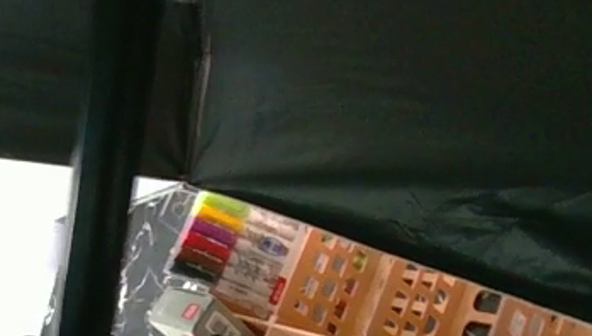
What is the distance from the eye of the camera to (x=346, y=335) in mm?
575

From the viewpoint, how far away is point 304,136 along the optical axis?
1.390ft

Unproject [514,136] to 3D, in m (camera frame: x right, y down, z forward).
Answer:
(0.098, -0.013, 0.367)

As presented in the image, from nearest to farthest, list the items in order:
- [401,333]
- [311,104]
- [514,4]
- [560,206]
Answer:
[514,4], [560,206], [311,104], [401,333]

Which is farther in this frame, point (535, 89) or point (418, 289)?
point (418, 289)

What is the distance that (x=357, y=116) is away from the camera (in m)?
0.401

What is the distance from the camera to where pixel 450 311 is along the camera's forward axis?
534 millimetres

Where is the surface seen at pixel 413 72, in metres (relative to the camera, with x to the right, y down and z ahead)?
(0.053, -0.044, 0.375)

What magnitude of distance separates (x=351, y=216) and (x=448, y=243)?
0.058 metres

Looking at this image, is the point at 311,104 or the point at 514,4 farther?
the point at 311,104

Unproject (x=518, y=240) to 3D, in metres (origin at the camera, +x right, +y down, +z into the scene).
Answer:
(0.105, 0.036, 0.378)

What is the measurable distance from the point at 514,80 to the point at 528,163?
0.041m

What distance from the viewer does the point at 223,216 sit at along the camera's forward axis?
1.924 ft

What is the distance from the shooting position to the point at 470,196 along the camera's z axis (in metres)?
0.385

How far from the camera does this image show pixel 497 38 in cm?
34.9

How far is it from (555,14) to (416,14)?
0.190ft

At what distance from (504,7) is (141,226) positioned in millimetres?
591

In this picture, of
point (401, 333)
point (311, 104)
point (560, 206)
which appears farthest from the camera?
point (401, 333)

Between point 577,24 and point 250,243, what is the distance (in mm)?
316

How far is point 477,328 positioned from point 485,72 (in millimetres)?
232

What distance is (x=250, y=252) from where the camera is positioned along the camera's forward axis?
583 mm

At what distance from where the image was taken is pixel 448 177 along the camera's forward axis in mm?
388
